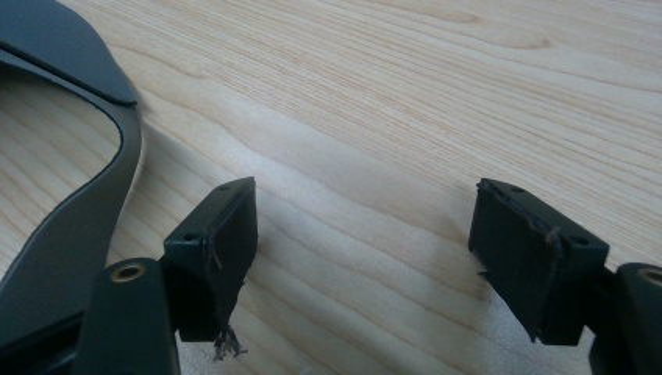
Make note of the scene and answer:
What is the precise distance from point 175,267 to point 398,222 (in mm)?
69

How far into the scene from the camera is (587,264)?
63 millimetres

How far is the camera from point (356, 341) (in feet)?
0.31

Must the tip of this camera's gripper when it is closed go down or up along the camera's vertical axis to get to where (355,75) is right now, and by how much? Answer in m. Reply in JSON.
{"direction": "up", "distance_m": 0.053}

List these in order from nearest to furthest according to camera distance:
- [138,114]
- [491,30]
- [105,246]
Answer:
[105,246], [138,114], [491,30]

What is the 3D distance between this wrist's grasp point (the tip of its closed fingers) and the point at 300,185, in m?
0.02

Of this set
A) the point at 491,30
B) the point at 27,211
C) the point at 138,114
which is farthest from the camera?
the point at 491,30

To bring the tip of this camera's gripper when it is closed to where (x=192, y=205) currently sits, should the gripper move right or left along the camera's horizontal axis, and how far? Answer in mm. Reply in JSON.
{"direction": "left", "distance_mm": 55}

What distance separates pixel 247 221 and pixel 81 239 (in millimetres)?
45

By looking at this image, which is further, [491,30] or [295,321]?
[491,30]

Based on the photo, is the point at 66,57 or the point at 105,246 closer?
the point at 105,246

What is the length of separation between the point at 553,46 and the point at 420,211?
0.11 meters

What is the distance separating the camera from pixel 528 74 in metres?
0.14

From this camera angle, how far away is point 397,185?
0.382 ft

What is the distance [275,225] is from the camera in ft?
0.36

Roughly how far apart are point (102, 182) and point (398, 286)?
0.292 ft

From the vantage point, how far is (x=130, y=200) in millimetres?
115

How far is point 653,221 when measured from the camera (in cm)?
10.9

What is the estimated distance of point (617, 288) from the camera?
62 mm

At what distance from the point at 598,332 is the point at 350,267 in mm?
59

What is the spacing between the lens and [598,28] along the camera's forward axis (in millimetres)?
154

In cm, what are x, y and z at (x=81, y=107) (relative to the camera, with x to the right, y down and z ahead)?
(-9.9, -3.2, 13.4)

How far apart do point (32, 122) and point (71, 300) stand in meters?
0.09

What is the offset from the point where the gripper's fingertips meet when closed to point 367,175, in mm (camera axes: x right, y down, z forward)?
(4, -10, 6)

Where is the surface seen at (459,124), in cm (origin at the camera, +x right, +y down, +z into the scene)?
(4.9, -2.4, 12.9)

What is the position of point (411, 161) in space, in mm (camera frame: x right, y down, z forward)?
(29, -9, 121)

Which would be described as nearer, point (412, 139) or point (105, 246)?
point (105, 246)
